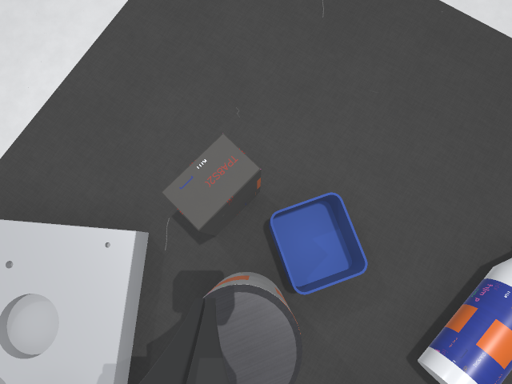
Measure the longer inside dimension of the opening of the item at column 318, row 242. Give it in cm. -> ~7 centimetres.
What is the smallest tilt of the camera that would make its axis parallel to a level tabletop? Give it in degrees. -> ~80°.
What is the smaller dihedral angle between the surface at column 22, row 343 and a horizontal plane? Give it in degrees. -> ~0°.
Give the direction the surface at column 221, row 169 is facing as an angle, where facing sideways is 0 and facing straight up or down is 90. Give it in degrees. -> ~90°.
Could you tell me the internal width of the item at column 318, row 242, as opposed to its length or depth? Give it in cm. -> ~6 centimetres.
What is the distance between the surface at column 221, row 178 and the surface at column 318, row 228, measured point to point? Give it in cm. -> ~13 centimetres.
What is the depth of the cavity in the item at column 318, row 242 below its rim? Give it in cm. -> ~4 centimetres.
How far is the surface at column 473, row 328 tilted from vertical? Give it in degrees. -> ~36°.
